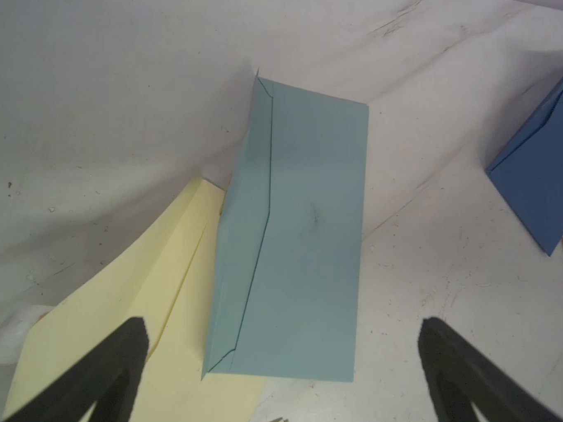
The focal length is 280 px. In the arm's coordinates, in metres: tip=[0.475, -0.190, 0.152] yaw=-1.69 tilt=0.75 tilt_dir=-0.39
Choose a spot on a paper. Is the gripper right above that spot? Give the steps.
Paper: at (545, 170)
Spot straight below the gripper: (246, 287)
Gap right in the picture ≈ 0.332 m
Gap up in the picture ≈ 0.108 m
Picture right, in the arm's axes = (cos(yaw), sin(yaw)) = (cos(-1.69), sin(-1.69)) = (-0.119, -0.993)
Picture up, in the arm's axes = (-sin(yaw), cos(yaw)) = (0.993, -0.119)
Move = gap right × picture right + gap up × picture up = 0.332 × (-0.119, -0.993) + 0.108 × (0.993, -0.119) = (0.068, -0.343) m
Goal = tip + move = (0.475, -0.190) + (0.068, -0.343) = (0.543, -0.533) m
Length of the move = √(0.068² + (-0.343)²) = 0.350 m
Lined up (within 0.02 m)? 0.350 ≥ 0.02, so no
